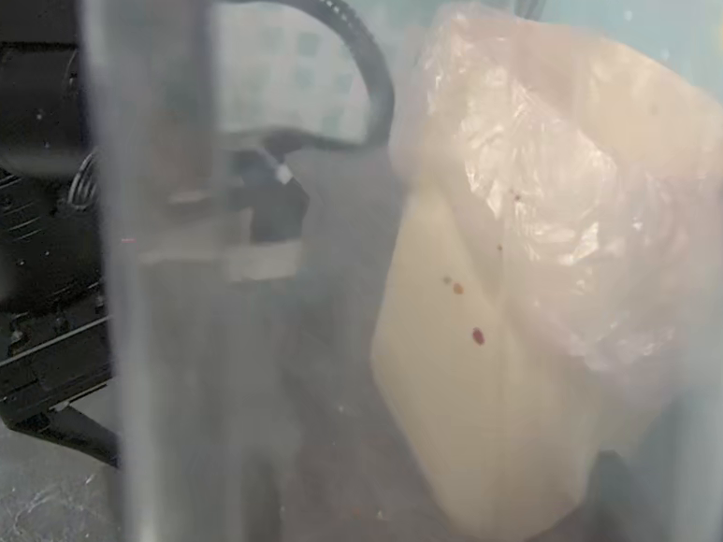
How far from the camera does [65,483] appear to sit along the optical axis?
400mm

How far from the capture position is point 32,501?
1.279 ft

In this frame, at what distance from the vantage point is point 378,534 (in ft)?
1.194

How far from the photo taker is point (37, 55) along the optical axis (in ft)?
0.712

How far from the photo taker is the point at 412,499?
1.179 ft
